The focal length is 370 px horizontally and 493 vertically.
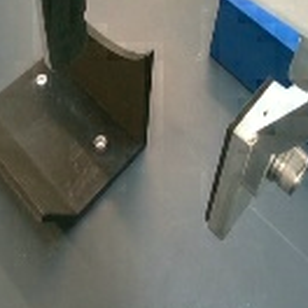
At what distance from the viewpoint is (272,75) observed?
324mm

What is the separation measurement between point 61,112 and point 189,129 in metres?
0.110

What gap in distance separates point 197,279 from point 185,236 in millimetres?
26

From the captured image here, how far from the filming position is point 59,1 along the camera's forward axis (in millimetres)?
135

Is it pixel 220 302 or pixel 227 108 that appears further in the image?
pixel 227 108

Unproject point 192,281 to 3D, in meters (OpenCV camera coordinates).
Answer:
(0.027, 0.067, 0.253)

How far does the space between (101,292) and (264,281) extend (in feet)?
0.375

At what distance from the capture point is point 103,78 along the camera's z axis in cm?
28.8

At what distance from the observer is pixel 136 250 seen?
26.0cm

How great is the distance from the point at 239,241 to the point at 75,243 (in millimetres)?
120

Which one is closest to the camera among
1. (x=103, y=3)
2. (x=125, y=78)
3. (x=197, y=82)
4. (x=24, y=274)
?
(x=24, y=274)

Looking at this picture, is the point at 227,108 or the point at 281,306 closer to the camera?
the point at 281,306

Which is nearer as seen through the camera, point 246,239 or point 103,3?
point 246,239

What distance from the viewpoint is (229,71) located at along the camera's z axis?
1.162 ft

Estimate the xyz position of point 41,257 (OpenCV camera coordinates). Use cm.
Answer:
(-8.1, 5.6, 25.0)

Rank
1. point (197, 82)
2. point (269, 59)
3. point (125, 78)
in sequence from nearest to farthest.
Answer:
point (125, 78) → point (269, 59) → point (197, 82)

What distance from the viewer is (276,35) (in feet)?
1.006

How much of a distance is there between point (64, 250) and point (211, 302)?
0.106m

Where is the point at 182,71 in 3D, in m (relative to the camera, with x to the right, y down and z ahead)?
(0.027, -0.058, 0.353)

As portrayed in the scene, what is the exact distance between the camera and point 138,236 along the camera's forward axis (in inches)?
10.45

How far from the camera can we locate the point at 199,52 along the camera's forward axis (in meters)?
0.367

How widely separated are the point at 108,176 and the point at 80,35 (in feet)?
0.473

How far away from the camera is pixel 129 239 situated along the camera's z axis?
0.866 ft
